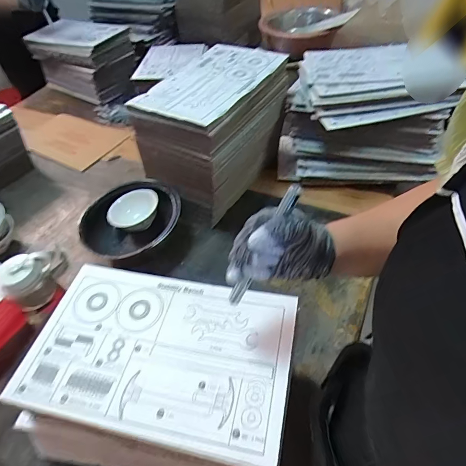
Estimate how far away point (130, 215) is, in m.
0.826
